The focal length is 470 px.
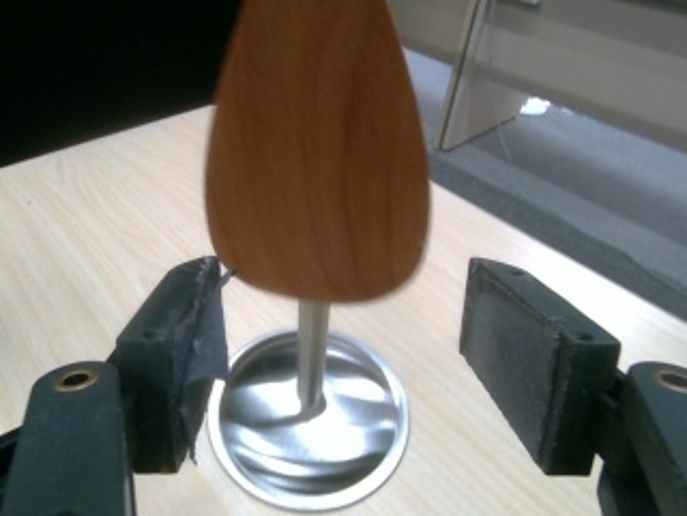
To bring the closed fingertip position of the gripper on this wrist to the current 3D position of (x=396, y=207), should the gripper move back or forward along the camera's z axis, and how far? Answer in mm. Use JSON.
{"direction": "forward", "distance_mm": 39}

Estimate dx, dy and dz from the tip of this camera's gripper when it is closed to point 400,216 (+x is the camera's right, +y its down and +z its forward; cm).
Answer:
(2.0, -2.0, 4.1)

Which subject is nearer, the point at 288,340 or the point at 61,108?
the point at 288,340

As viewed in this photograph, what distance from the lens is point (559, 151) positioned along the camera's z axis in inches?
82.21

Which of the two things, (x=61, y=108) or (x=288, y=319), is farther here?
(x=61, y=108)

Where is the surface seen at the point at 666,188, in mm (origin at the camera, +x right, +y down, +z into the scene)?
(1260, -274, 1947)

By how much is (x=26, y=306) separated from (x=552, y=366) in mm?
437

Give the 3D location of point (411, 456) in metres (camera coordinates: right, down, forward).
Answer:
(0.046, 0.137, 0.328)

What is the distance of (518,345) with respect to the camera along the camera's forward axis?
8.5 centimetres

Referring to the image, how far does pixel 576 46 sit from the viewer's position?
149.0 cm

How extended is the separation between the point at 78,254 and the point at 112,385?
43.7 centimetres

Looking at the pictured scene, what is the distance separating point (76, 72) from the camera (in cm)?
78.8

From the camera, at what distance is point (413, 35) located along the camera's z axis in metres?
1.83

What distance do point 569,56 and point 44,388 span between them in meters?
1.76

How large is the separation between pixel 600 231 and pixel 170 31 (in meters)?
1.52

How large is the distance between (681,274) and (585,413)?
1.82 meters

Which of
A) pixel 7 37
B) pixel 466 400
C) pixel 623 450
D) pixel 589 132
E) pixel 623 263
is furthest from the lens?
pixel 589 132

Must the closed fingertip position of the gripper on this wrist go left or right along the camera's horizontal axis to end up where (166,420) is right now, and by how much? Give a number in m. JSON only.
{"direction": "left", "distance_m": 0.025}

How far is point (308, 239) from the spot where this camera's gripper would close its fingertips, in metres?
0.05

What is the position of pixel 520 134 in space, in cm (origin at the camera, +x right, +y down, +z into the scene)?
(78.4, -55.2, 216.2)

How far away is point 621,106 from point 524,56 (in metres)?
0.34

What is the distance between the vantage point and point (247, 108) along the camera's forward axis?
0.14m

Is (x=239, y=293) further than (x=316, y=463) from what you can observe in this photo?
Yes

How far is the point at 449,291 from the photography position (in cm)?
44.9

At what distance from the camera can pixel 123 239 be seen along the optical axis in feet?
1.49

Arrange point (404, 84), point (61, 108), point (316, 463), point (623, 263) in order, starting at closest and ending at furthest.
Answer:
point (404, 84) < point (316, 463) < point (61, 108) < point (623, 263)

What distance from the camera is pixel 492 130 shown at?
2161 mm
